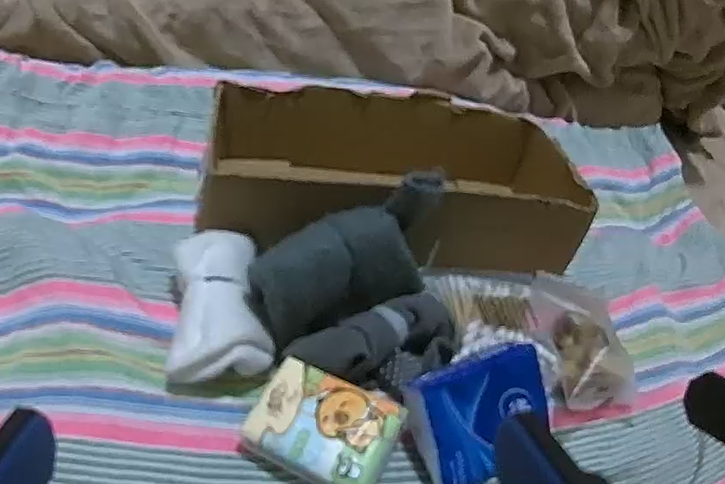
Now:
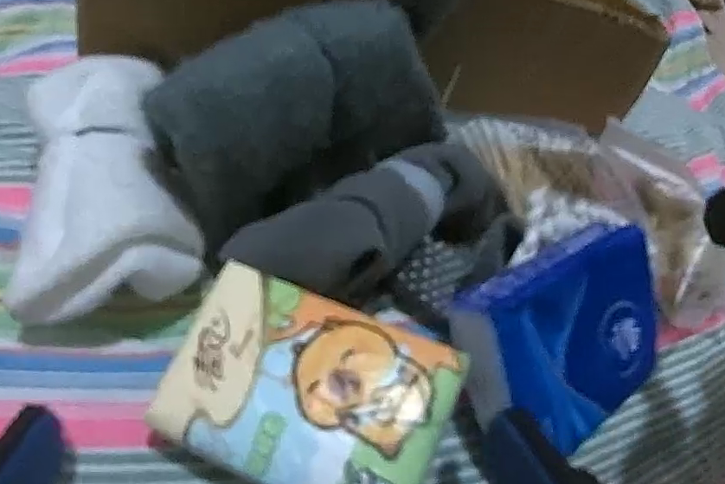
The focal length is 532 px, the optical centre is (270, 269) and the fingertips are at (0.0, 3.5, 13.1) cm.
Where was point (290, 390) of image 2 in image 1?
[314, 419]
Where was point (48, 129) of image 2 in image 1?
[187, 275]
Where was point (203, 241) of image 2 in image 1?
[274, 346]
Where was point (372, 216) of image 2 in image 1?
[363, 337]
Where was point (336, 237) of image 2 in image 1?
[343, 347]
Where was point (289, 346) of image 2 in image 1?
[315, 399]
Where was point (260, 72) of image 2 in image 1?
[310, 257]
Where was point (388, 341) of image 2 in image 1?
[365, 399]
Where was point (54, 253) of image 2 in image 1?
[195, 347]
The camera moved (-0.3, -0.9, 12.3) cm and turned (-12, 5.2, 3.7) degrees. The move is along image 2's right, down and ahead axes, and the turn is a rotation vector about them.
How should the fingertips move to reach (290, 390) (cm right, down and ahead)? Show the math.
Match in image 1: (314, 419)
Lens distortion: too large to triangulate
Depth ≈ 11.1 cm
Right of the camera = (x − centre x) × depth / focal length = (290 − 270) × 11.1 / 532 = 0.4 cm
Down from the camera = (y − centre y) × depth / focal length = (390 − 269) × 11.1 / 532 = 2.5 cm
Offset = (right, down, depth) − fingertips = (0.4, 2.5, 11.1) − (0.0, 3.5, 13.1) = (0.4, -1.0, -2.0) cm
Between the fingers? maybe
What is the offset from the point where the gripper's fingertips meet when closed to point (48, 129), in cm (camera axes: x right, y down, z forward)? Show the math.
Match in image 1: (187, 275)
Lens distortion: too large to triangulate
Depth ≈ 14.2 cm
Right of the camera ≈ -6.5 cm
Down from the camera ≈ -4.1 cm
Offset = (right, down, depth) − fingertips = (-6.5, -4.1, 14.2) − (0.0, 3.5, 13.1) = (-6.5, -7.6, 1.1) cm
Between the fingers? no
